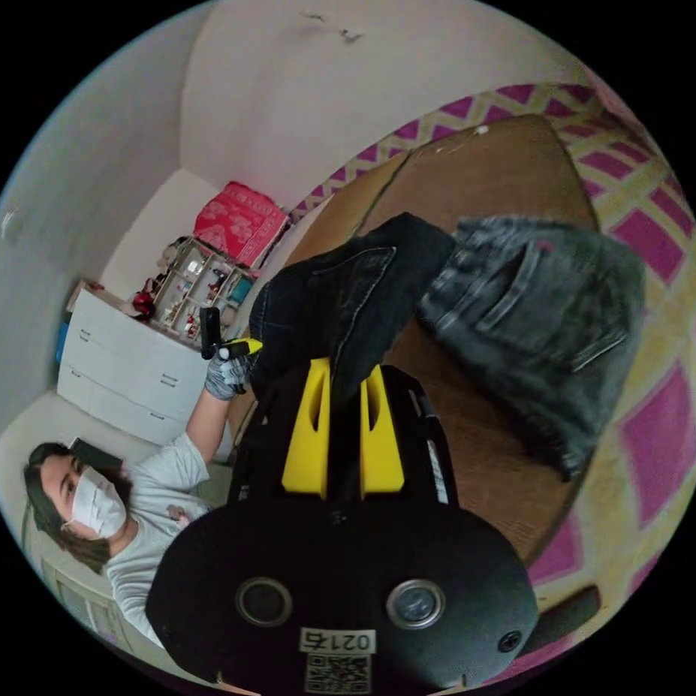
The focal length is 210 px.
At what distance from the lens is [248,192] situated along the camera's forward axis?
250.8 cm

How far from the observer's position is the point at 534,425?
0.18m

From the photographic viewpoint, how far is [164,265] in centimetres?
244.1

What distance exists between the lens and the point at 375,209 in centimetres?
106.2

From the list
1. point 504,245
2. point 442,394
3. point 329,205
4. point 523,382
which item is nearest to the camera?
point 523,382

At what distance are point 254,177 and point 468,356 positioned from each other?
3.48m

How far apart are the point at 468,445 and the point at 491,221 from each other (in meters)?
0.41

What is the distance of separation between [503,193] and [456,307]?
0.56 metres

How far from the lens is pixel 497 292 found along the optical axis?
0.28 metres

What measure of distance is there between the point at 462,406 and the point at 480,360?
0.13m

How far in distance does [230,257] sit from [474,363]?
3463 millimetres

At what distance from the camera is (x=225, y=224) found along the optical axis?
252.6 cm

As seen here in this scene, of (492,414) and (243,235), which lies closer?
(492,414)

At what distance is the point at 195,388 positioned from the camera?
8.787 feet

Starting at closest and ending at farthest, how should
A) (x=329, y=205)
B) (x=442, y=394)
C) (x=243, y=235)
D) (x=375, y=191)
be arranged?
1. (x=442, y=394)
2. (x=375, y=191)
3. (x=329, y=205)
4. (x=243, y=235)

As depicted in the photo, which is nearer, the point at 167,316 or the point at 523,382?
the point at 523,382

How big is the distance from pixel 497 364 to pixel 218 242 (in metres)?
3.47

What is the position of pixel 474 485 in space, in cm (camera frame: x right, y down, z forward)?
(21.1, 22.3, 27.2)

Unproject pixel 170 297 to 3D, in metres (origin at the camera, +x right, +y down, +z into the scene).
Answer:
(-2.830, -0.842, 2.703)

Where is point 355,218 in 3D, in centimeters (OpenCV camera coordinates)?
(4.6, -80.1, 119.6)

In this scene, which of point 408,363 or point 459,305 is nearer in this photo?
point 459,305

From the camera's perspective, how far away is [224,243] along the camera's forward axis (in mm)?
2593

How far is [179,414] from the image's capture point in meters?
2.56
